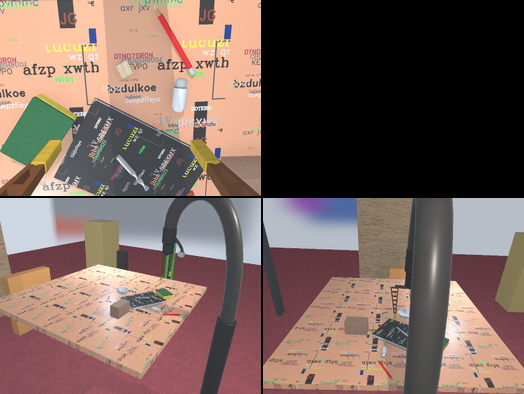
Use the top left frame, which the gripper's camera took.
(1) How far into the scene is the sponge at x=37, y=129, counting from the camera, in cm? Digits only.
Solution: 26.8
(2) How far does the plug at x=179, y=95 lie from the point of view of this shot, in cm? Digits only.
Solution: 27.4
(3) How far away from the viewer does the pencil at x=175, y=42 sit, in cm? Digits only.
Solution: 26.8
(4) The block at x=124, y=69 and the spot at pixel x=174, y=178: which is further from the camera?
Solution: spot at pixel x=174, y=178
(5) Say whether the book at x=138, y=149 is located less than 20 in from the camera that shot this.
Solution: Yes.
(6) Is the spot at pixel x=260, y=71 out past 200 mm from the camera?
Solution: Yes.
